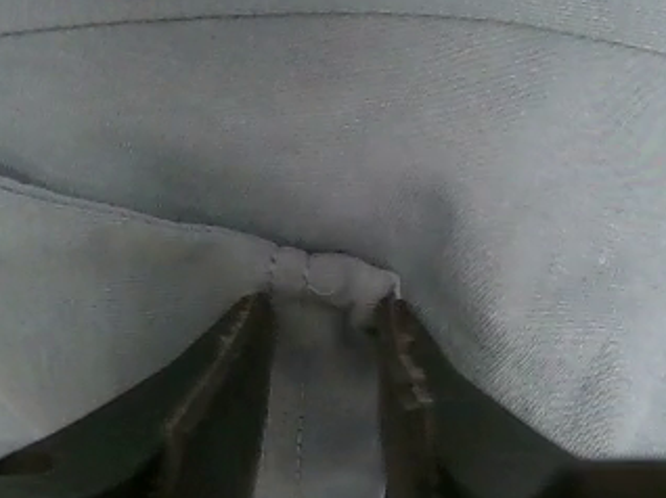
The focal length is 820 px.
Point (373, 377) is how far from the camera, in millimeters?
145
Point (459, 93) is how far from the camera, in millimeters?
135
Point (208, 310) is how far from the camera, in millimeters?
146
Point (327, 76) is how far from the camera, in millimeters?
135
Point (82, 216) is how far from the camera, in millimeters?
141
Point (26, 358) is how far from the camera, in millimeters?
150
